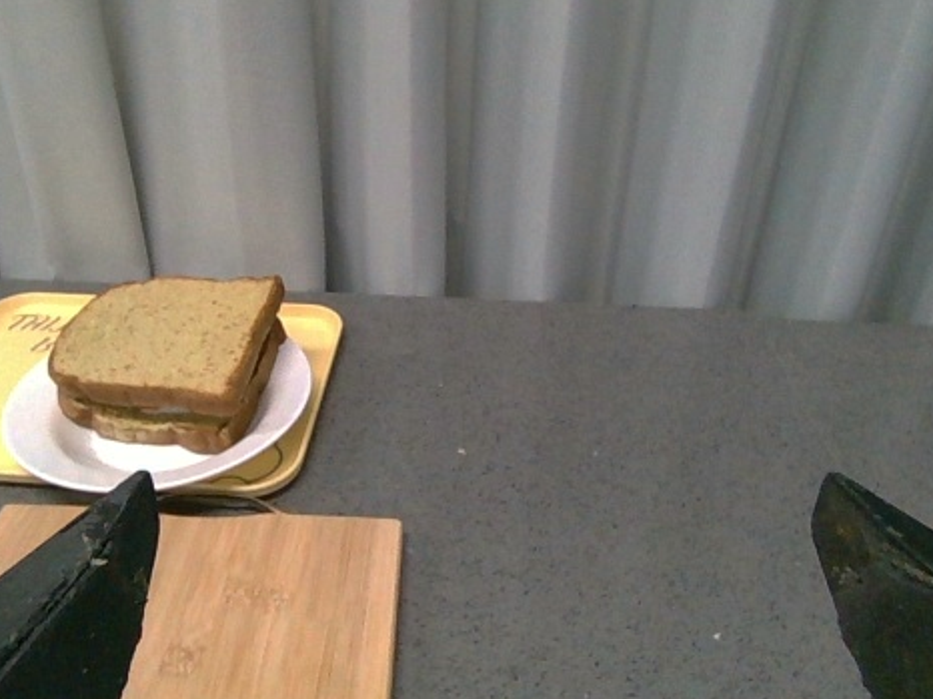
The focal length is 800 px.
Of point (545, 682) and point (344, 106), point (344, 106) is higher.
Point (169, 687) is 15 millimetres above the work surface.
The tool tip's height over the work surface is 281 millimetres.
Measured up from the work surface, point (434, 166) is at 118 millimetres.
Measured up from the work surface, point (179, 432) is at 34 millimetres.
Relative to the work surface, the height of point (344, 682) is 16 millimetres.
